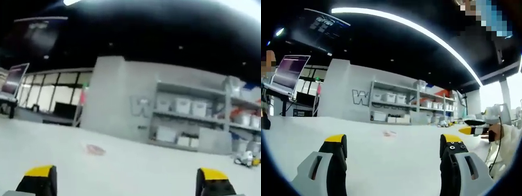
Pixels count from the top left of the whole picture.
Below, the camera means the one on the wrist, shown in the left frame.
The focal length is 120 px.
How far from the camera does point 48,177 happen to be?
6.4 centimetres

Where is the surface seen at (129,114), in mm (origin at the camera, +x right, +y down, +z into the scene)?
(-19, 392, 2908)

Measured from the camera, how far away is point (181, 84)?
7.389 ft

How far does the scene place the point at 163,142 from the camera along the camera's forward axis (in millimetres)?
2151

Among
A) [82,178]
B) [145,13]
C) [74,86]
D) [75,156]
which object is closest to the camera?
[82,178]

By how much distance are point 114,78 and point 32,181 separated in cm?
316.7

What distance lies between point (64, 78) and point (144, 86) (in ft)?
10.166

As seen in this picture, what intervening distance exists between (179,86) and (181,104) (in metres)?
0.391

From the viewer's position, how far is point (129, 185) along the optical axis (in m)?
0.236

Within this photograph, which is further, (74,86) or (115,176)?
(74,86)

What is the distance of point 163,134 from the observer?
2.329m

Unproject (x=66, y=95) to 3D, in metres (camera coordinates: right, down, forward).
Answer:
(-2.251, -0.137, 4.035)

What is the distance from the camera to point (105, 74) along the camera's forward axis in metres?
3.214

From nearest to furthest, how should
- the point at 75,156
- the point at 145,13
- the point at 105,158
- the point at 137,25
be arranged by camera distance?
the point at 75,156 < the point at 105,158 < the point at 145,13 < the point at 137,25

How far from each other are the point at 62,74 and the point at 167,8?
164.75 inches

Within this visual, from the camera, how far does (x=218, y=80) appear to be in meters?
2.691

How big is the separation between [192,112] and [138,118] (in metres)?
1.240

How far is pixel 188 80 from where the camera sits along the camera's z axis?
2.867 m

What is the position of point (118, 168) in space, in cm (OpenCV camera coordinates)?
(-3.6, 21.5, 34.3)

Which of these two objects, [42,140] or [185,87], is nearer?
[42,140]

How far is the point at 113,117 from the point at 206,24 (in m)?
2.819

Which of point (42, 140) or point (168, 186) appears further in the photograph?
point (42, 140)

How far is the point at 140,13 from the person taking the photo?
189.5cm
